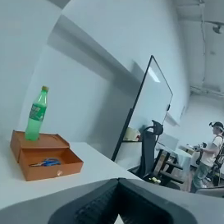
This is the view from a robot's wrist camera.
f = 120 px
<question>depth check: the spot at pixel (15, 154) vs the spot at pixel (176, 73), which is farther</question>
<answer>The spot at pixel (176, 73).</answer>
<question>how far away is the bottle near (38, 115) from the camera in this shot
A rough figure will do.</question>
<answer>47 cm.</answer>
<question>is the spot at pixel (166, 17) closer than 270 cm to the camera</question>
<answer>Yep.</answer>
